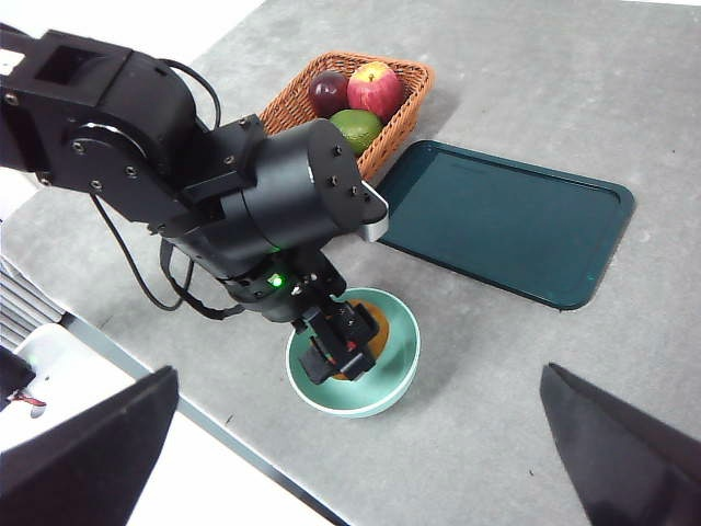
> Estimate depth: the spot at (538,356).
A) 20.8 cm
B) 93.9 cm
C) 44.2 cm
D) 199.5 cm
C)
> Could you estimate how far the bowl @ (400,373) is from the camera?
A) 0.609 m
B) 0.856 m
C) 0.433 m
C)
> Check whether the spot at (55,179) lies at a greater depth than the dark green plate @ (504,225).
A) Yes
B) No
B)
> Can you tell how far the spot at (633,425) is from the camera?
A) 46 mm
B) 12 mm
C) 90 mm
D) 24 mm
C)
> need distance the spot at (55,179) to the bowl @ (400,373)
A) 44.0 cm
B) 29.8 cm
B)
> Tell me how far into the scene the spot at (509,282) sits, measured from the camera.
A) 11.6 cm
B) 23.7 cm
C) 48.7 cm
C)
